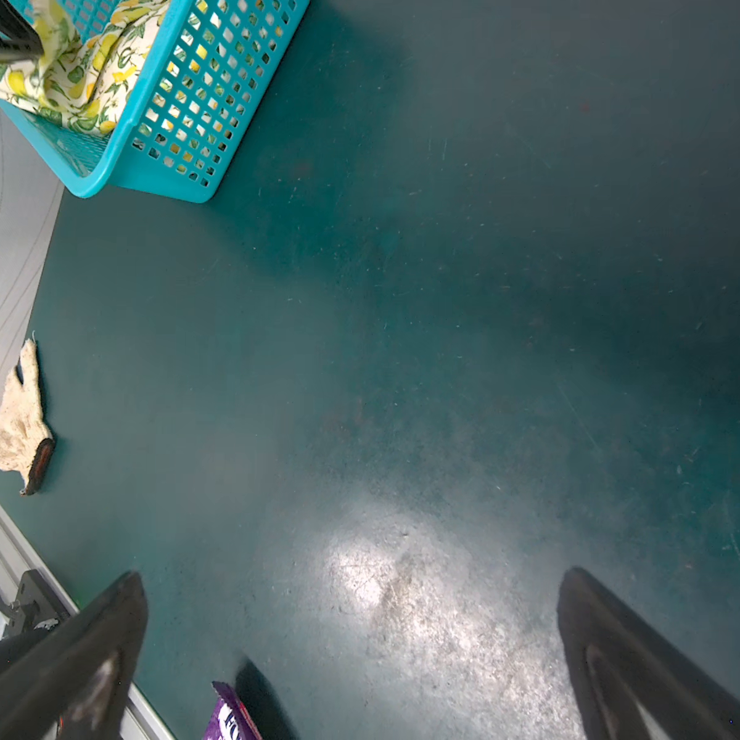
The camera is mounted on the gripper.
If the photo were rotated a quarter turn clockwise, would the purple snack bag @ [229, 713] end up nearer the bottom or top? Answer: top
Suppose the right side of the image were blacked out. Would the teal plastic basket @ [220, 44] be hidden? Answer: no
